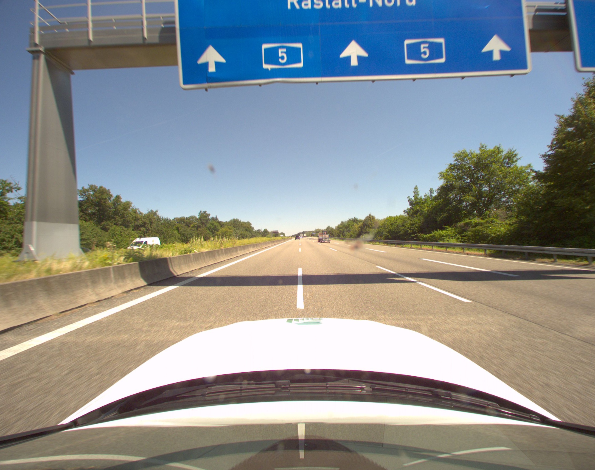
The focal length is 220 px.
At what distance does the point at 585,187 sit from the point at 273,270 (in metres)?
17.2

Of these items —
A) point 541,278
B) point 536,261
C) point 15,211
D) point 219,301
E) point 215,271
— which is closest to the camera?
point 219,301

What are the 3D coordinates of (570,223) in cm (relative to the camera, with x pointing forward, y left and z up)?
(1270, -1534, 56)

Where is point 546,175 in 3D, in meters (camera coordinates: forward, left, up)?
(13.84, -15.25, 3.58)

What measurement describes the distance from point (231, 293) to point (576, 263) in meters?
15.0

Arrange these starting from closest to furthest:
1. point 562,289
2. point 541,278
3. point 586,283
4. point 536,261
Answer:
1. point 562,289
2. point 586,283
3. point 541,278
4. point 536,261

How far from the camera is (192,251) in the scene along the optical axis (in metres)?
10.8

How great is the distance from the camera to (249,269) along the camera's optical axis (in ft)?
34.7

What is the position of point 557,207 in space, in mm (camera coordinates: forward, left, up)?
(12825, -14723, 1508)

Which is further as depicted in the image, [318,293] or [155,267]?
[155,267]

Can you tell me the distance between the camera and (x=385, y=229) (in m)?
42.3

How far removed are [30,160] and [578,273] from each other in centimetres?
1787

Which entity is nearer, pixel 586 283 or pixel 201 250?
pixel 586 283

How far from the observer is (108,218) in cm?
5860

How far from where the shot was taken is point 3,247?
3218 centimetres

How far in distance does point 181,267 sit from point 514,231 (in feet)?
68.5

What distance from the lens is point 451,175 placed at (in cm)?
2597

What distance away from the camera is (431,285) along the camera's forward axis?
261 inches

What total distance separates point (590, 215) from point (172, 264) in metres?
19.8

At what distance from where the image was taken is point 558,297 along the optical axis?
5057 millimetres

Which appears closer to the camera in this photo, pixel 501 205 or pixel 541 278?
pixel 541 278

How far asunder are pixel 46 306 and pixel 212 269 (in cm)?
622

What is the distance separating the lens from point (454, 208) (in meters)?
25.3
